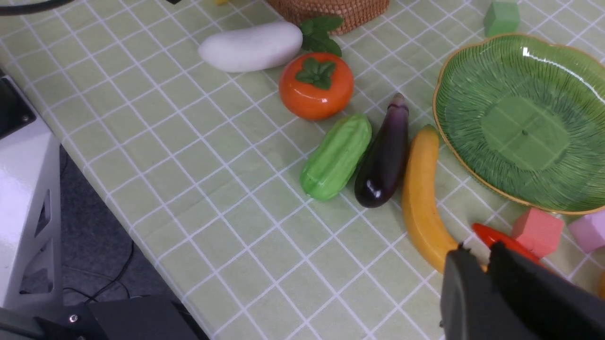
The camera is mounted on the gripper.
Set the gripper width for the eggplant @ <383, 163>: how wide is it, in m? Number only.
0.044
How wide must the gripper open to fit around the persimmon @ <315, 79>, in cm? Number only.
8.6
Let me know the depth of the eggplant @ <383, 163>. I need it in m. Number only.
0.462
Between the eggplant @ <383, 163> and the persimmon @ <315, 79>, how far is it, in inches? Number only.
4.8
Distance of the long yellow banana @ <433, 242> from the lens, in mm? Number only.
429
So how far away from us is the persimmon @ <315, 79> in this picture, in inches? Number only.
19.0
